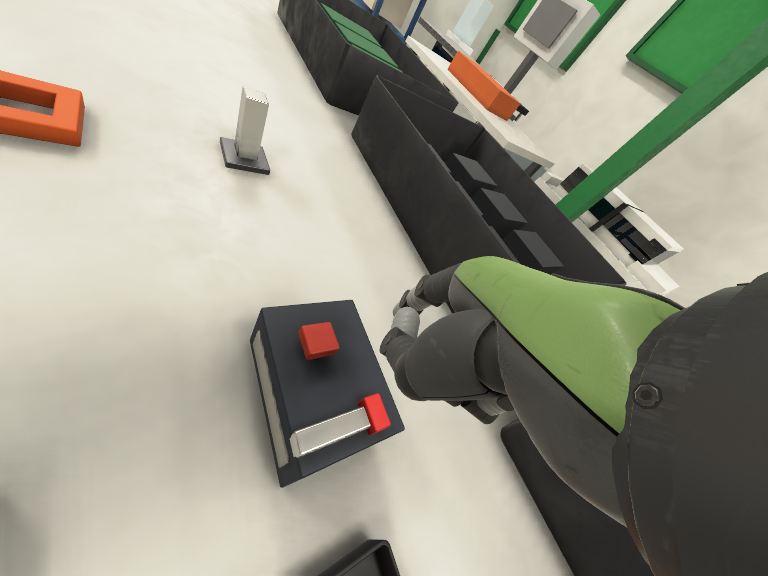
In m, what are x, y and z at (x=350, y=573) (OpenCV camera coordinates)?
(-0.025, 0.211, 0.213)

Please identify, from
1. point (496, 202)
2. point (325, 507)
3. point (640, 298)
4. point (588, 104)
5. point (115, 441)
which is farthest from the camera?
point (588, 104)

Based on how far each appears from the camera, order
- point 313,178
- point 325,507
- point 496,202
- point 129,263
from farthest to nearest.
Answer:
point 496,202
point 313,178
point 129,263
point 325,507

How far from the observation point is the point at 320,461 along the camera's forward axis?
0.640 ft

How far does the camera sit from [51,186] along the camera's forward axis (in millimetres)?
274

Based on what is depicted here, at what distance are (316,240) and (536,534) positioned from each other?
0.429 meters

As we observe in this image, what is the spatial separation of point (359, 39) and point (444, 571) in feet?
3.802

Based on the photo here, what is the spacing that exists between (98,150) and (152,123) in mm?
92

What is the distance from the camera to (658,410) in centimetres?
4.1

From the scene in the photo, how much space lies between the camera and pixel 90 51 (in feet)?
1.338

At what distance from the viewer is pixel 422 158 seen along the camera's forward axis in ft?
1.594

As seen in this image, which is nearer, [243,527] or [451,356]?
[451,356]

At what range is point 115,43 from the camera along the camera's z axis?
1.460 ft

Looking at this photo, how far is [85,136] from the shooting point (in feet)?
1.062

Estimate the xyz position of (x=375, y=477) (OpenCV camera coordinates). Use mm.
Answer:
(-8, 173, 263)

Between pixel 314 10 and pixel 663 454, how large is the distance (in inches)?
39.77

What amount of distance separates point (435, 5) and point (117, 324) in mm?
6209

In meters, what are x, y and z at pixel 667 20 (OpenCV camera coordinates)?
(3.399, -3.207, 3.458)

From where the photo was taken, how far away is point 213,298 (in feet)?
0.940

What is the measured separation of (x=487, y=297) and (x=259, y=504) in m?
0.233

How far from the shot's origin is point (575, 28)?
2.264 metres

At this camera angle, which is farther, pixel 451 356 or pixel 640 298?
pixel 451 356
